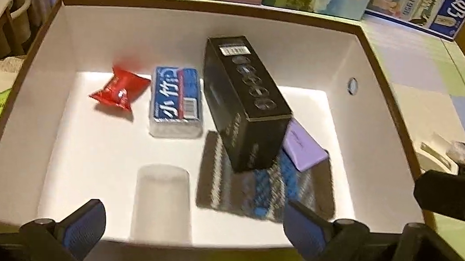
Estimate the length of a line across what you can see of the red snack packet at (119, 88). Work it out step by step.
Physical size ≈ 4.0 cm
Edge pixels: (108, 80), (136, 100)
Size in pixels = √((136 − 108)² + (100 − 80)²) = 34 px
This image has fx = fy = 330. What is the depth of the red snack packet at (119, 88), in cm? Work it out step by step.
Distance from the camera = focal length × physical size / size in pixels = 330 × 4.0 / 34 = 38.8 cm
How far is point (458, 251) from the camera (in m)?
0.303
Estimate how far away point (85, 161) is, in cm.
33.8
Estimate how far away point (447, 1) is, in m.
0.510
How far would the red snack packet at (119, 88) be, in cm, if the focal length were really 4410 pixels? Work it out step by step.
Distance from the camera = focal length × physical size / size in pixels = 4410 × 4.0 / 34 = 518.8 cm
